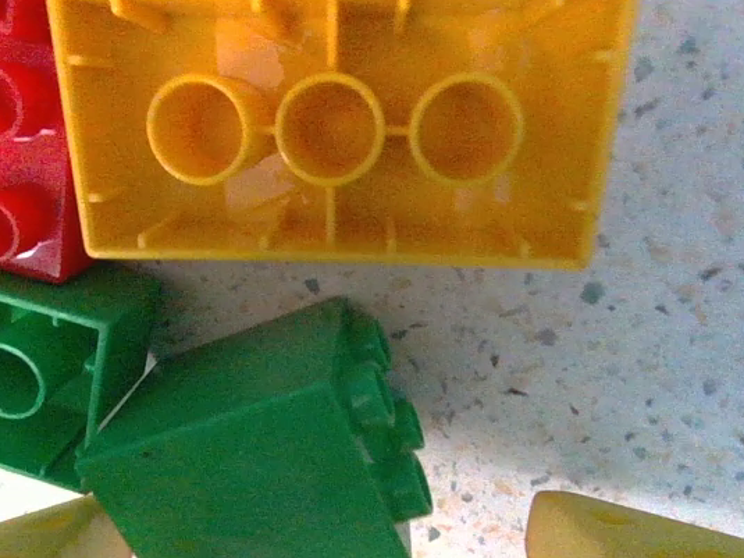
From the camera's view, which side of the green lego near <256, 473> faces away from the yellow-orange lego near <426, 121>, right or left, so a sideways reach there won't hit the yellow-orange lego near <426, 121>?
left
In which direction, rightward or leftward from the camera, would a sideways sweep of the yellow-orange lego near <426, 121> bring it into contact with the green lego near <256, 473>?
leftward
